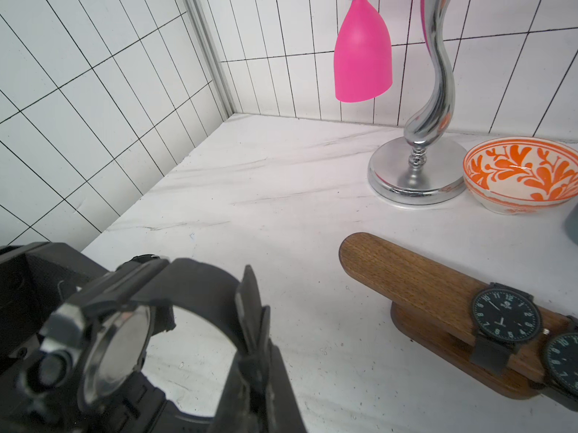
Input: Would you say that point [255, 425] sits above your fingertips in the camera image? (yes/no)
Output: no
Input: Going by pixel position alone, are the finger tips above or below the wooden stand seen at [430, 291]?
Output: below
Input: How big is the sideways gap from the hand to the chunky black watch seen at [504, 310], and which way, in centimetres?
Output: 21.8 centimeters to the right
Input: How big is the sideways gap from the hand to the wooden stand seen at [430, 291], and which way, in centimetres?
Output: 17.9 centimeters to the right
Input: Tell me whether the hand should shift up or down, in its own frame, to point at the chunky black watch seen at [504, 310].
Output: down
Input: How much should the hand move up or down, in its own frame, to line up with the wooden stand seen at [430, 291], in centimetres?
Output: 8.8 centimeters down
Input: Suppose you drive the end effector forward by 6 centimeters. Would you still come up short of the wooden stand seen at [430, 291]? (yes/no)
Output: yes
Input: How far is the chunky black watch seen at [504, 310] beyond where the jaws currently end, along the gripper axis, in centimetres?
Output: 10.3 centimeters
